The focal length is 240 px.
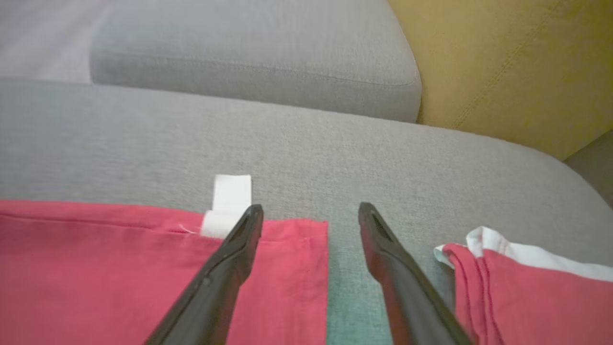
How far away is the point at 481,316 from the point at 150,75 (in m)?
0.444

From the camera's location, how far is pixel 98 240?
130 mm

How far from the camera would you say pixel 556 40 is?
0.851 feet

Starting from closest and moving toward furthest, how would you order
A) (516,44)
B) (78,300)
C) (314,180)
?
(78,300), (314,180), (516,44)

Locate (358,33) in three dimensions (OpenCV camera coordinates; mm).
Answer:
(88, -267, 394)

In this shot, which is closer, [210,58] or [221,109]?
[221,109]

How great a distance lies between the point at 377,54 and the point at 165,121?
335 mm

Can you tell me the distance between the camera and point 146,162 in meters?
0.176

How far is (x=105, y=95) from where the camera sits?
0.223m

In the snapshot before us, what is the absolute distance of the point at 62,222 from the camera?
13.0 centimetres

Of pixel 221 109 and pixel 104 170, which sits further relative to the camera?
pixel 221 109

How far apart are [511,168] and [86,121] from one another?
419 mm

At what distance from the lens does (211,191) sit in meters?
0.168

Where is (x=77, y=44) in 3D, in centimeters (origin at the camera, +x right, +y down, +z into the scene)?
(-86.4, -55.4, 83.8)

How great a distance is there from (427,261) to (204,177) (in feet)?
0.559

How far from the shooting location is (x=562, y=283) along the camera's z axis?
0.127 meters

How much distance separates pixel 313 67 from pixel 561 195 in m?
0.343

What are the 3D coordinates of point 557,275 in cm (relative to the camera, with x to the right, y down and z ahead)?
(14.6, 4.9, 13.1)

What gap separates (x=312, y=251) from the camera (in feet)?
0.452

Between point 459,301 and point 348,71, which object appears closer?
point 459,301

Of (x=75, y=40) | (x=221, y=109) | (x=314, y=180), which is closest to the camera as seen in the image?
(x=314, y=180)

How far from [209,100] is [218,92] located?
0.123 meters

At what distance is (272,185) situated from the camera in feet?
0.589
